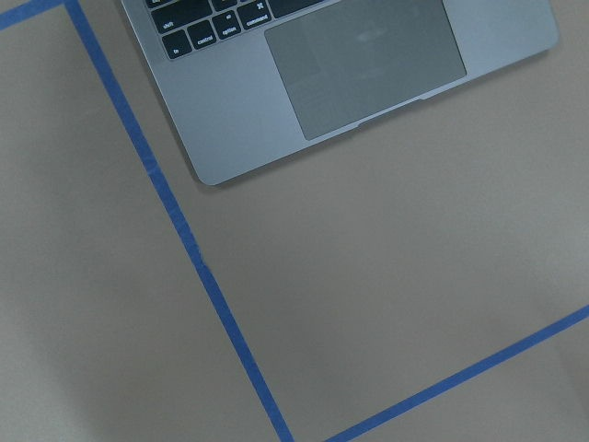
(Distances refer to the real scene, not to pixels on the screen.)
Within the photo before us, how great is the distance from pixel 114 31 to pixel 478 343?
375 mm

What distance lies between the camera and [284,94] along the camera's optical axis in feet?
1.046

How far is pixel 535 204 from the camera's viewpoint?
0.357 m

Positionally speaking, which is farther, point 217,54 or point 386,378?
point 386,378

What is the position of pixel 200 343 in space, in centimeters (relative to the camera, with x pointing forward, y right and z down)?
(33.3, -7.3, 9.4)

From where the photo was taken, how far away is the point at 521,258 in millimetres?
359

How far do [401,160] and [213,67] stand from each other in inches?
6.28

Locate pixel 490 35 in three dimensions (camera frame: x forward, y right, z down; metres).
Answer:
(0.333, 0.154, -0.146)

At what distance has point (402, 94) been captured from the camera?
1.080ft

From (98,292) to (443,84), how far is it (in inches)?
12.13

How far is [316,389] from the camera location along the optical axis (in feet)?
1.140

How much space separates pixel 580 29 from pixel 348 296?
11.43 inches

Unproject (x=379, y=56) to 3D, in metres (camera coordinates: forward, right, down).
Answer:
(0.324, 0.064, -0.126)

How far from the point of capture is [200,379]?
336mm

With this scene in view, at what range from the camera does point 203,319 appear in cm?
33.2

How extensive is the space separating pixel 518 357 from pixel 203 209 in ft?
0.963

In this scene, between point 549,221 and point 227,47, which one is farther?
point 549,221

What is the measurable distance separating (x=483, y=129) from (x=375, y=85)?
0.098m

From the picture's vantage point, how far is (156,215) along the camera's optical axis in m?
0.320

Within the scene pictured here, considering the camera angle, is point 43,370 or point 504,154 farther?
point 504,154

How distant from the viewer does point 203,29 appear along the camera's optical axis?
1.006 ft
